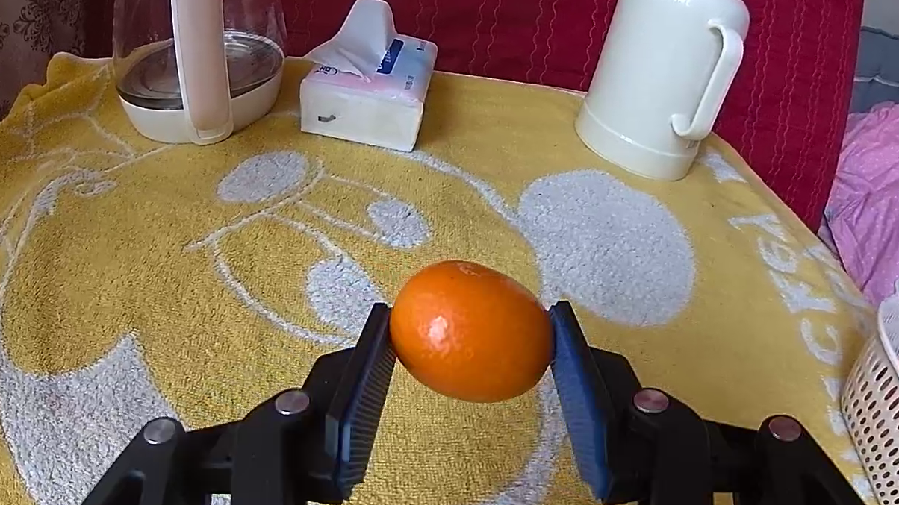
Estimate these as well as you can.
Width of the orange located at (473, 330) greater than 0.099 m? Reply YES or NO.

NO

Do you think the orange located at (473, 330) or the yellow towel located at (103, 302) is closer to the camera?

the orange

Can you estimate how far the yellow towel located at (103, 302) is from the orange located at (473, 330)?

20.4 cm

